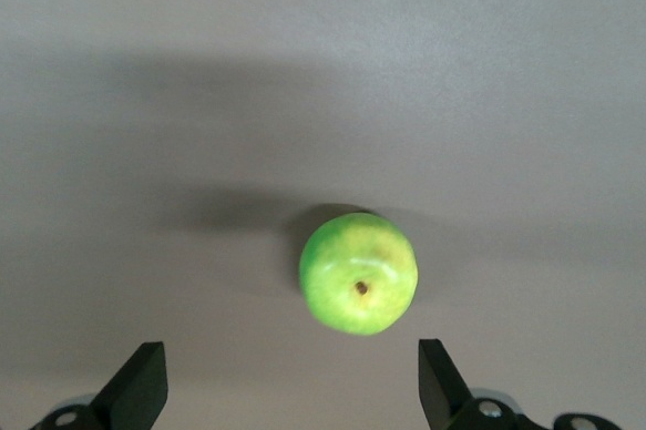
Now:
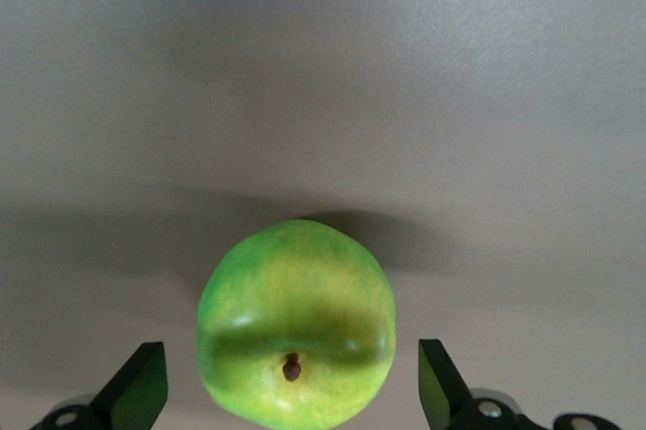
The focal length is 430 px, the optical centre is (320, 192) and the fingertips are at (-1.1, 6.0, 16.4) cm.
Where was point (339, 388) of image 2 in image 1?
[389, 296]
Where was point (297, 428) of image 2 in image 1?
[366, 326]
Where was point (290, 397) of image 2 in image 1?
[362, 306]
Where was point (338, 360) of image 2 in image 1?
[388, 280]
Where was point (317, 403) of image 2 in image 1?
[377, 308]
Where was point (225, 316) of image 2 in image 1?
[325, 259]
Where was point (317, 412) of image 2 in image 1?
[377, 313]
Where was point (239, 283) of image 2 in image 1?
[331, 241]
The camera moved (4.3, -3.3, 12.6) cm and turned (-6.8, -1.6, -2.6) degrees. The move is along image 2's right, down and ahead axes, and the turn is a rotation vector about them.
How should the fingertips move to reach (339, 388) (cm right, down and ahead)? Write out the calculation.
Match in image 1: (389, 296)
Lens distortion: small
With the camera's turn undone = (389, 296) rotated by (6.8, 1.6, 2.6) degrees = (396, 247)
Disparity in y = 247 - 388 = -141 px
Pixels from centre = 247 - 192 = 55 px
Depth = (focal length * move down - pixels from centre * move ahead) / disparity = (430 * (-3.3) - 55 * 12.6) / (-141) = (-1419 - 693) / (-141) = -2112 / (-141) = 15.0 cm
Right of the camera = (x - centre x) * depth / focal length = (339 - 320) * 15.0 / 430 = 0.7 cm
Down from the camera = (y - centre y) * depth / focal length = (388 - 192) * 15.0 / 430 = 6.8 cm
Offset = (right, down, depth) - fingertips = (0.7, 6.8, 15.0) - (-1.1, 6.0, 16.4) = (1.8, 0.8, -1.4) cm
Between the fingers? yes
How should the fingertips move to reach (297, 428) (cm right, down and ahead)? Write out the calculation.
Match in image 1: (366, 326)
Lens distortion: small
With the camera's turn undone = (366, 326) rotated by (6.8, 1.6, 2.6) degrees = (372, 274)
Disparity in y = 274 - 428 = -154 px
Pixels from centre = 274 - 192 = 82 px
Depth = (focal length * move down - pixels from centre * move ahead) / disparity = (430 * (-3.3) - 82 * 12.6) / (-154) = (-1419 - 1033.2) / (-154) = -2452.2 / (-154) = 15.9 cm
Right of the camera = (x - centre x) * depth / focal length = (297 - 320) * 15.9 / 430 = -0.9 cm
Down from the camera = (y - centre y) * depth / focal length = (428 - 192) * 15.9 / 430 = 8.7 cm
Offset = (right, down, depth) - fingertips = (-0.9, 8.7, 15.9) - (-1.1, 6.0, 16.4) = (0.2, 2.7, -0.5) cm
Between the fingers? no
